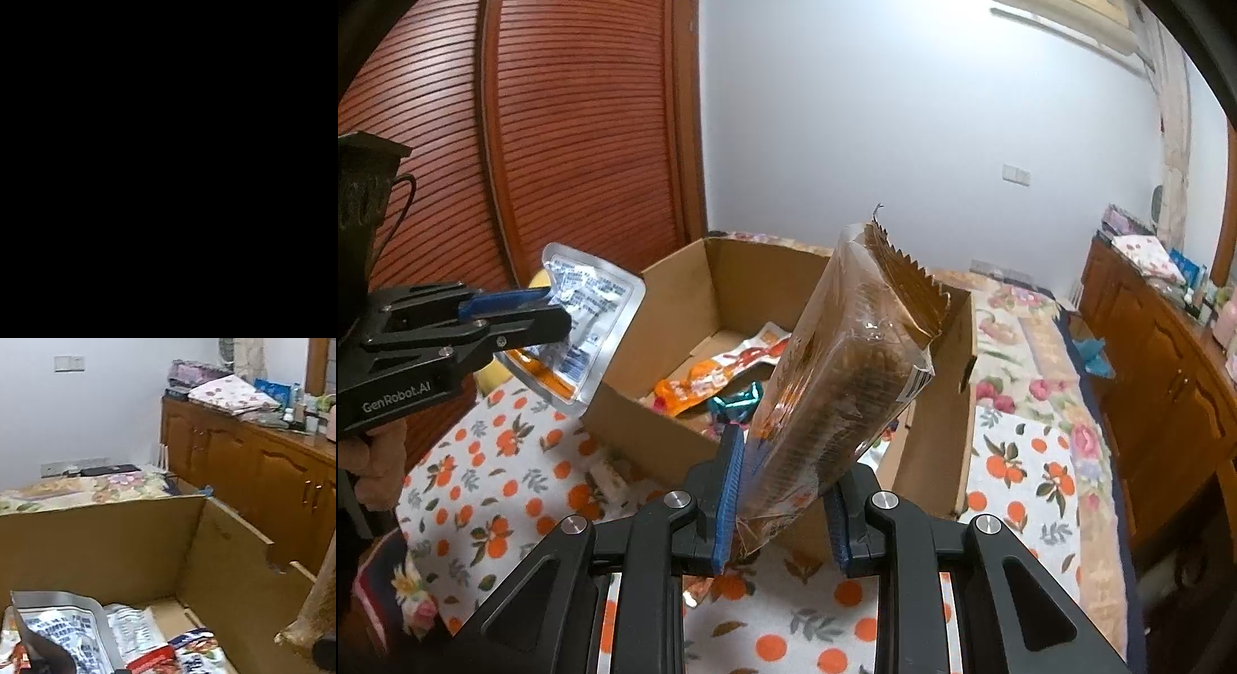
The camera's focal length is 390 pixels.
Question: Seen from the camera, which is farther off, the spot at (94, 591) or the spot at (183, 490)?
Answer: the spot at (183, 490)

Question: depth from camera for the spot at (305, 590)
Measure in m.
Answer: 0.30m

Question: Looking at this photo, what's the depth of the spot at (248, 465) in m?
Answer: 1.83m

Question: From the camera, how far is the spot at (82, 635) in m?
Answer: 0.12m

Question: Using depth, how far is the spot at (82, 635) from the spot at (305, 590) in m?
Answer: 0.22m

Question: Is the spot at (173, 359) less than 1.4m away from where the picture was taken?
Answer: nope

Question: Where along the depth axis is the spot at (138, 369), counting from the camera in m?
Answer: 2.18m

